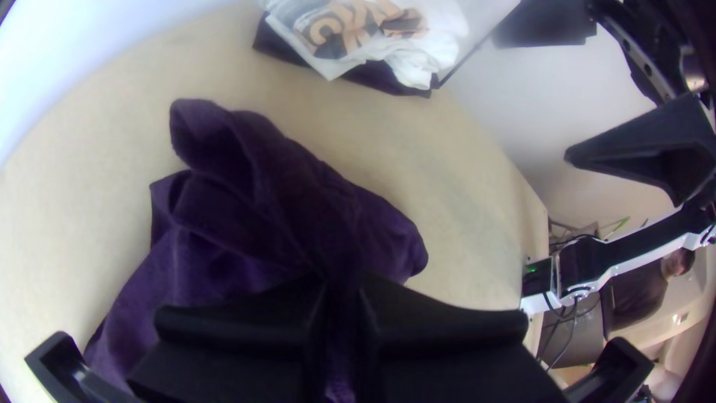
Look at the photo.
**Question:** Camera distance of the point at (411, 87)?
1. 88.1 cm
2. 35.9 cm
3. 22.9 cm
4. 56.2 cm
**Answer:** 2.

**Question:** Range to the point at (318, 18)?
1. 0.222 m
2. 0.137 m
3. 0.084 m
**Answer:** 1.

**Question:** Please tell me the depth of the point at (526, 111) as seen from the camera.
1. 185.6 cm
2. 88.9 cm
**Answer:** 2.

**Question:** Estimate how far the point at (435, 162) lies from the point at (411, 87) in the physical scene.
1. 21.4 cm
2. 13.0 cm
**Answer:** 2.

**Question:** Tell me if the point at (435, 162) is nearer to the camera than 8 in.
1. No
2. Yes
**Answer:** 1.

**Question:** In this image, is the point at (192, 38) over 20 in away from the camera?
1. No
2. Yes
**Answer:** 1.

